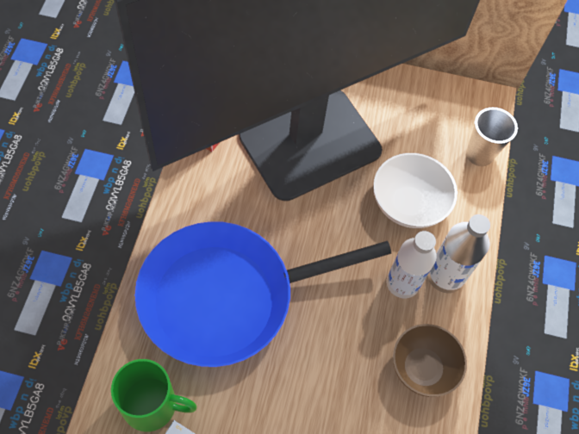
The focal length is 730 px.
i need the depth for the monitor near (x=273, y=73)
approximately 1.061 metres
how far away is the bowl near (x=414, y=190) from the camera in this shot
approximately 1.282 metres
What's the z-distance of the spot at (x=497, y=294) from the camera?
approximately 2.017 metres
I need to know if the pan near (x=222, y=291) is closer than 1.9 metres to the camera. Return a boolean.
true
In this picture, how far from the camera is the spot at (x=232, y=134)?
approximately 1.144 metres
Looking at this photo, what's the depth of the spot at (x=183, y=334)?
approximately 1.140 metres
